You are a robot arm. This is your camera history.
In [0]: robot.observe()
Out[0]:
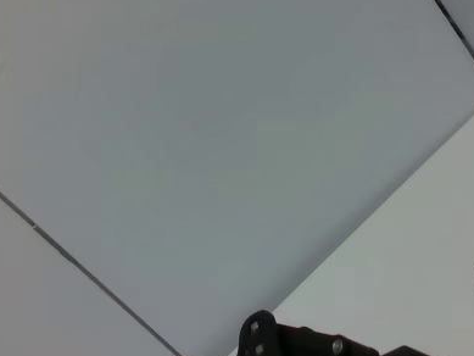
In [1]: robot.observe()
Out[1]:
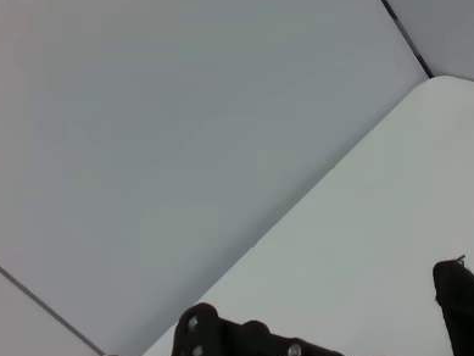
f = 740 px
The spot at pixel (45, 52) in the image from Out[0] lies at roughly 61.2 centimetres from the camera.
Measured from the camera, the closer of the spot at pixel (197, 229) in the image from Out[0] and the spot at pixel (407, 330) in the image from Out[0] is the spot at pixel (407, 330) in the image from Out[0].
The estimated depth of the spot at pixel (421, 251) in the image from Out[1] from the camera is 54.7 centimetres.
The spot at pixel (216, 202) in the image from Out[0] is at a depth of 69.1 centimetres.
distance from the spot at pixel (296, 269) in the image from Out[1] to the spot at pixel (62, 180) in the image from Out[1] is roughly 21.0 centimetres
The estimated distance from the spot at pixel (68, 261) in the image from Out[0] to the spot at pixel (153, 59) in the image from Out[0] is 19.2 centimetres.
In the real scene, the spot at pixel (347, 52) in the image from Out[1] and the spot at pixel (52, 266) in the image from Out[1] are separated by 33.6 centimetres, point to point.
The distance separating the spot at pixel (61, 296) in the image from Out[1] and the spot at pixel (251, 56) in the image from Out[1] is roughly 26.9 centimetres.
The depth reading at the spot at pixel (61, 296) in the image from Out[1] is 65.1 centimetres.
